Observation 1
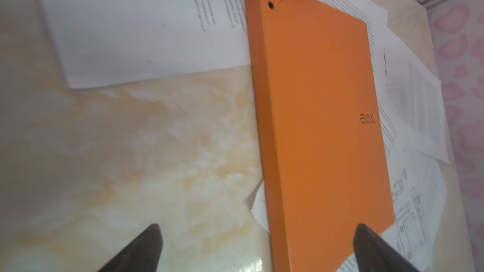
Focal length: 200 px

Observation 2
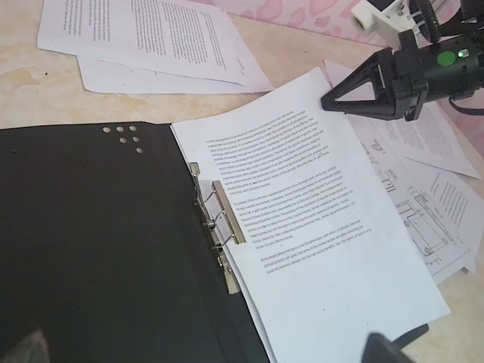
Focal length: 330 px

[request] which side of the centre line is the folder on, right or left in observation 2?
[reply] left
